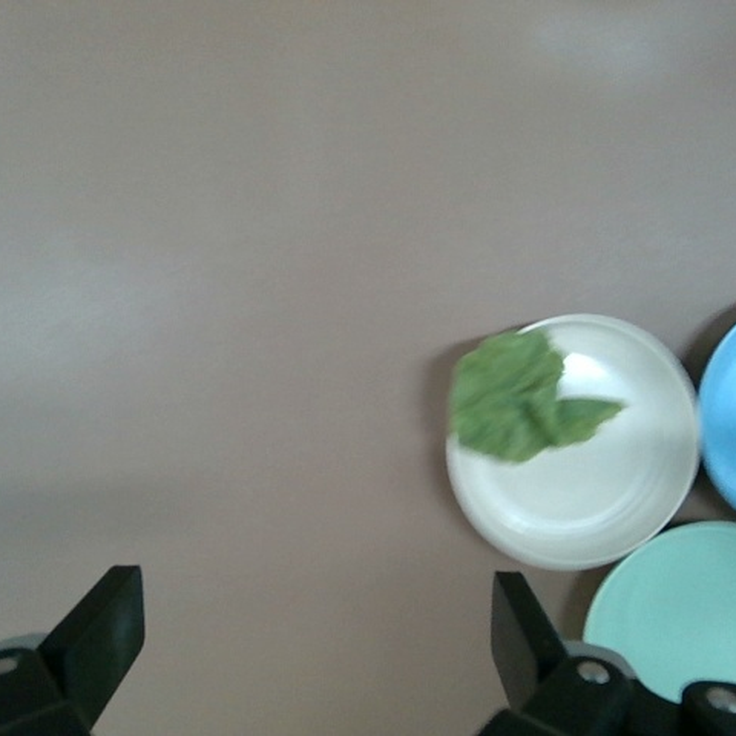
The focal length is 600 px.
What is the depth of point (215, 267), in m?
0.47
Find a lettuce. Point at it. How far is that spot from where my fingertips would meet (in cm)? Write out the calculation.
Where the fingertips would meet: pixel (318, 599), depth ≈ 16.4 cm
Lettuce: pixel (512, 396), depth ≈ 46.2 cm
Forward = object depth - fingertip depth = 46.2 - 16.4 = 29.8 cm
Right of the fingertips ≈ 13.2 cm
Down from the fingertips ≈ -4.5 cm
Straight-line distance = √(forward² + right² + down²) = √(29.8² + 13.2² + (-4.5)²) = 32.9 cm
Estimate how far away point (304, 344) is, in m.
0.47
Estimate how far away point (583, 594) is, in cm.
49.2
